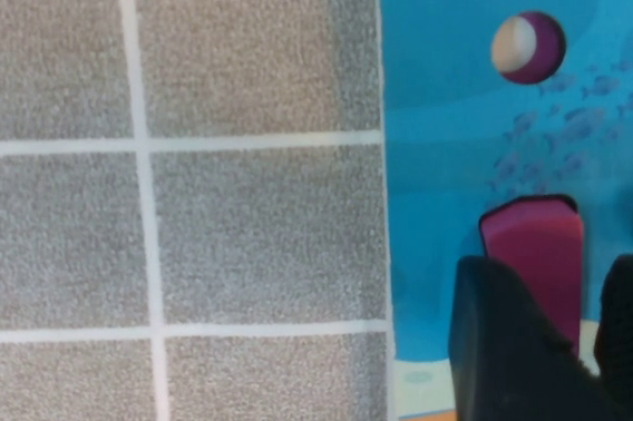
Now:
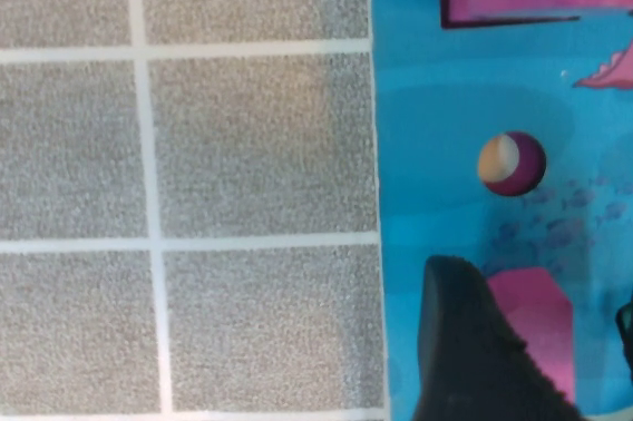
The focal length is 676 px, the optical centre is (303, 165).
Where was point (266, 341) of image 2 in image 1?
[262, 249]
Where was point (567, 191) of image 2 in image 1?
[588, 77]
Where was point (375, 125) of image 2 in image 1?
[378, 10]
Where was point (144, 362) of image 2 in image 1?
[132, 273]
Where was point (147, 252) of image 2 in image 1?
[133, 154]
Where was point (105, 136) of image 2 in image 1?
[84, 24]
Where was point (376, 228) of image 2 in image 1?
[379, 127]
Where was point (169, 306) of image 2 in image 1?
[158, 213]
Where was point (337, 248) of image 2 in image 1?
[337, 149]
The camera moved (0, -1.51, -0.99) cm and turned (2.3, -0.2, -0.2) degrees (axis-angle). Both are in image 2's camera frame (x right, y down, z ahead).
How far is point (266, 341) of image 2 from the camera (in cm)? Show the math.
Same point in image 1: (262, 249)
Lens distortion: small
Without the rotation = (262, 249) rotated by (-2.3, 0.2, 0.2) degrees = (264, 277)
Disparity in y = 277 - 341 = -64 px
Pixels from centre = 277 - 165 = 112 px
Depth = (focal length · move down - pixels from centre · move ahead) / disparity = (676 · (-1.51) - 112 · (-0.99)) / (-64) = (-1020.76 - (-110.88)) / (-64) = -909.88 / (-64) = 14.2 cm
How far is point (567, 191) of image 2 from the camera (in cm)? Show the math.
Same point in image 1: (588, 77)
Lens distortion: small
Without the rotation = (588, 77) rotated by (-2.3, 0.2, 0.2) degrees = (590, 105)
Disparity in y = 105 - 191 = -86 px
Pixels from centre = 105 - 165 = -60 px
Depth = (focal length · move down - pixels from centre · move ahead) / disparity = (676 · (-1.51) - (-60) · (-0.99)) / (-86) = (-1020.76 - 59.4) / (-86) = -1080.16 / (-86) = 12.6 cm
